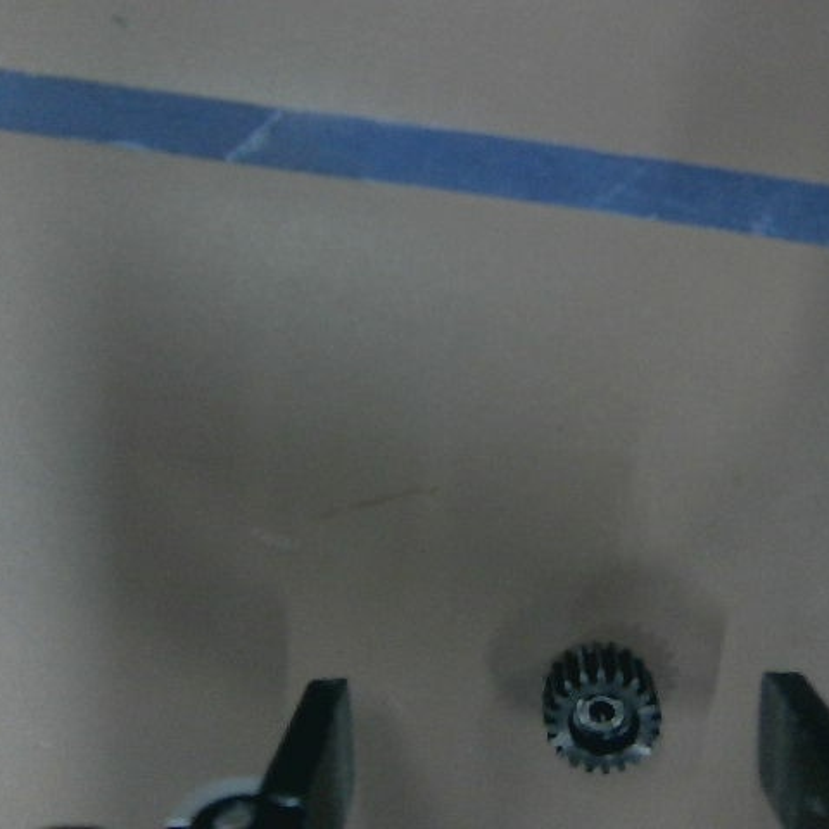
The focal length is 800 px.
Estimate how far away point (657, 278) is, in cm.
13.9
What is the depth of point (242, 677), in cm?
16.1
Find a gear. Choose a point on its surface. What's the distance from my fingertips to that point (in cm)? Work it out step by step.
Where the fingertips would meet: at (552, 704), depth ≈ 16.0 cm
Gear: at (601, 715), depth ≈ 15.2 cm
Ahead = object depth - fingertip depth = 15.2 - 16.0 = -0.8 cm
Right of the fingertips ≈ 0.9 cm
Down from the fingertips ≈ -0.1 cm
Total distance = sqrt(ahead^2 + right^2 + down^2) = sqrt((-0.8)^2 + 0.9^2 + (-0.1)^2) = 1.2 cm
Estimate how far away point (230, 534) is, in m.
0.154
